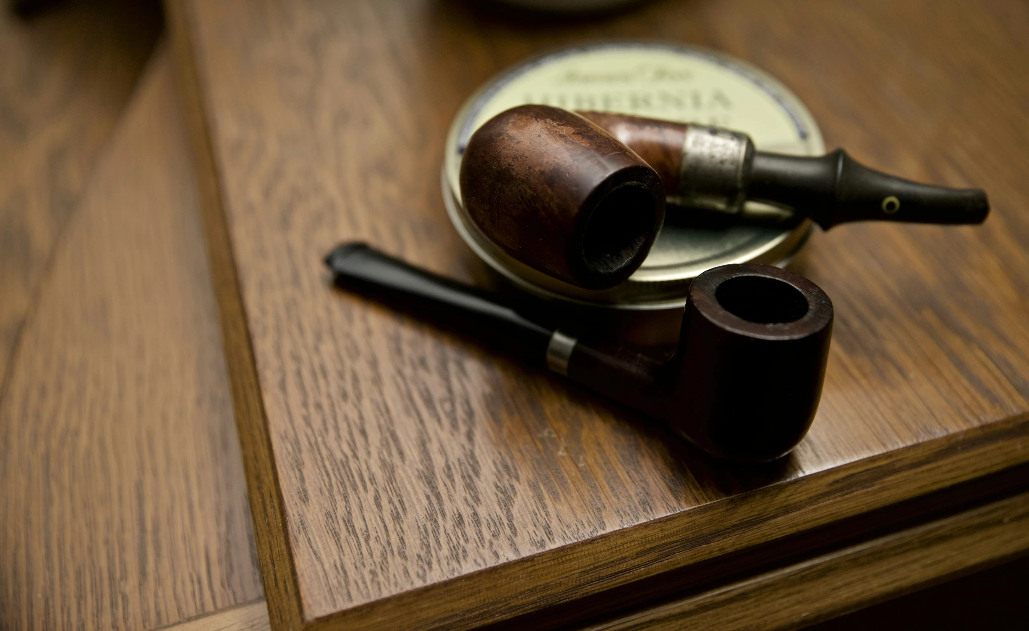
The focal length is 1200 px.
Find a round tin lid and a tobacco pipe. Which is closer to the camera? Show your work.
Round tin lid: pixel (649, 98), depth ≈ 37.9 cm
Tobacco pipe: pixel (683, 383), depth ≈ 27.4 cm
Depths: 27.4 < 37.9
Closer: tobacco pipe
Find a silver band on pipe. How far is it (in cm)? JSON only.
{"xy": [714, 169], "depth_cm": 31.1}
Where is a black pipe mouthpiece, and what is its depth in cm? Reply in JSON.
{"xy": [856, 193], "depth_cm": 30.9}
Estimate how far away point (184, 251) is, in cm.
39.4
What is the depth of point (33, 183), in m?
0.466
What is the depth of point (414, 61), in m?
0.433
